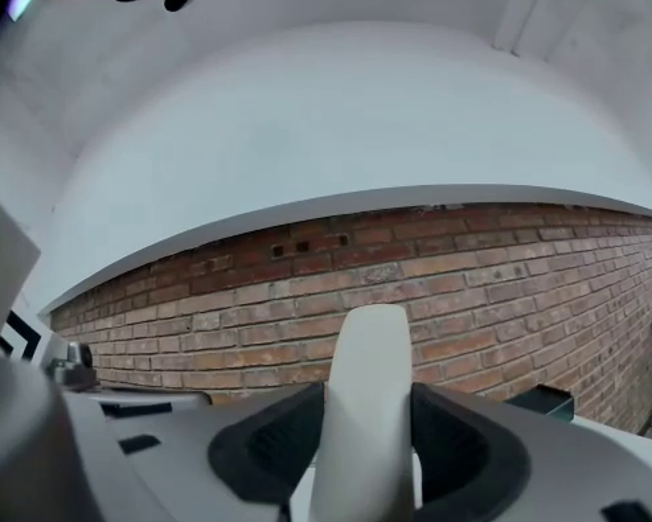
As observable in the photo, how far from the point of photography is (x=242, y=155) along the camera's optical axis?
57.8 cm

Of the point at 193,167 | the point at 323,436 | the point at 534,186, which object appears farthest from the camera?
the point at 193,167

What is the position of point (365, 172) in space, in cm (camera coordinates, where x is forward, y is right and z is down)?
(47.3, 9.1, -22.0)

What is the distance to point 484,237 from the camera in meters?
0.51

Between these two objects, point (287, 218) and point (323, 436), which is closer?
point (323, 436)

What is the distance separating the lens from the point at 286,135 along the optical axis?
572mm

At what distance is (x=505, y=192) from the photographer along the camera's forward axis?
432 millimetres

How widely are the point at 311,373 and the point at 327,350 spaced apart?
0.247ft

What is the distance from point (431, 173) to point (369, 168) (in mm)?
157

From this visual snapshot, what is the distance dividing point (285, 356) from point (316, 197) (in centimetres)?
41.6

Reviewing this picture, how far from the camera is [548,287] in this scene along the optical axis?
0.41m

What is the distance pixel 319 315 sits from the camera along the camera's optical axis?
0.53m

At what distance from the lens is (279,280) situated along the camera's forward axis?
58.0 centimetres

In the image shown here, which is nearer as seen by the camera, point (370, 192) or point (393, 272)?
point (370, 192)

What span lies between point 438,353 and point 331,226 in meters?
0.47

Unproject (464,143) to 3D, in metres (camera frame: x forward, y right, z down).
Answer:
(0.464, 0.386, -0.363)

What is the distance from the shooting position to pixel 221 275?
2.051 ft

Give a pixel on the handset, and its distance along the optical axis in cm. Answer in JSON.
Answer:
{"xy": [366, 440], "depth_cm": 6.9}
